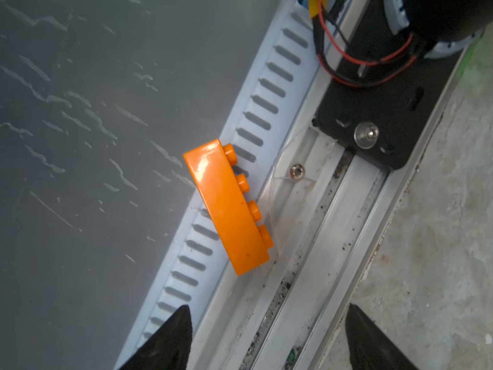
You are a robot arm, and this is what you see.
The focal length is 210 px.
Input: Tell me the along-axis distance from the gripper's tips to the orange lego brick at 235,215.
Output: Estimated 1.1 inches.
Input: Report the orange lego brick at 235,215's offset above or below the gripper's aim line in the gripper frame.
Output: Move the gripper 1.3 inches up.
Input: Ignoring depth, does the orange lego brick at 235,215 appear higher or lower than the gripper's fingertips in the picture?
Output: The orange lego brick at 235,215 is higher in the picture.
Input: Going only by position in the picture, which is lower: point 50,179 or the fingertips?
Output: The fingertips are lower in the picture.
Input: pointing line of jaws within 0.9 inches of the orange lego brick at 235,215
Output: no
